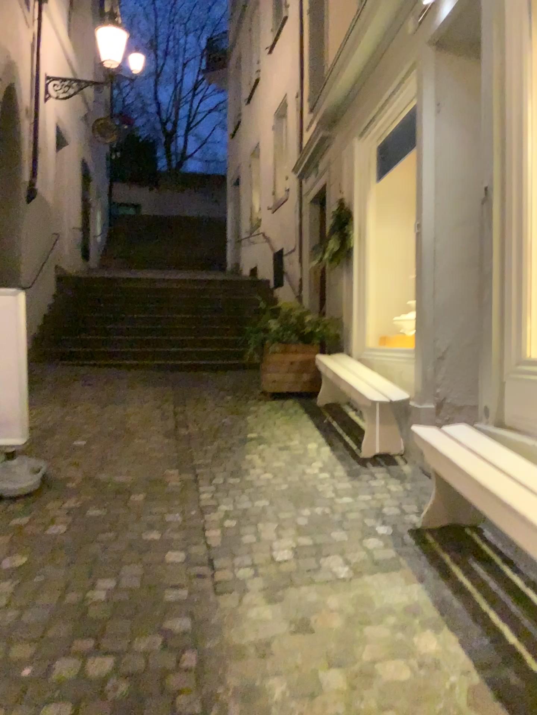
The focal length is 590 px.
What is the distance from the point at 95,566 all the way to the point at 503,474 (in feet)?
5.57

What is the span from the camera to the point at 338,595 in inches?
90.7

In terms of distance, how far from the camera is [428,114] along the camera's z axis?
145 inches

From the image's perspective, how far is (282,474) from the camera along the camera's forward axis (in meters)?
3.69

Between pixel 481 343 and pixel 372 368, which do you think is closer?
pixel 481 343

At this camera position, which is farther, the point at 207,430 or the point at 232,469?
the point at 207,430

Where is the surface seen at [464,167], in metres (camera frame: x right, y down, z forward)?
(1.24, -1.15, 3.75)

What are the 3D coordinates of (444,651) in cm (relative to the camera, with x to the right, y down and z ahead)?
(58, 98, 193)

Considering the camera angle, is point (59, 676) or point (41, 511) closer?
point (59, 676)

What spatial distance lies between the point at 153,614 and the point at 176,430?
2547mm

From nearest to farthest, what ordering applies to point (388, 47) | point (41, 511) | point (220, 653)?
point (220, 653) < point (41, 511) < point (388, 47)

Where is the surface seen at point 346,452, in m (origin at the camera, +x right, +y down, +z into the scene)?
(0.55, 0.71, 4.10)

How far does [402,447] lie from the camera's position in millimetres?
3947

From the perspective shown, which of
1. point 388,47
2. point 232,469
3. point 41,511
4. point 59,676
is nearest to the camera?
point 59,676

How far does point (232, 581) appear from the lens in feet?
8.00

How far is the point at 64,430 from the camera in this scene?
14.8 ft

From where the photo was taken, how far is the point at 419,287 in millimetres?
3867

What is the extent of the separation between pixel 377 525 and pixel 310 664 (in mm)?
1076

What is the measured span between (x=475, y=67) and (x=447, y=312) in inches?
59.9

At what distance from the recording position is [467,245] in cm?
370

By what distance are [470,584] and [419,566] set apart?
8.8 inches

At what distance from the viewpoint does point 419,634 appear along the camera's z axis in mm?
2035

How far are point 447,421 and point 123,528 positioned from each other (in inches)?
80.9
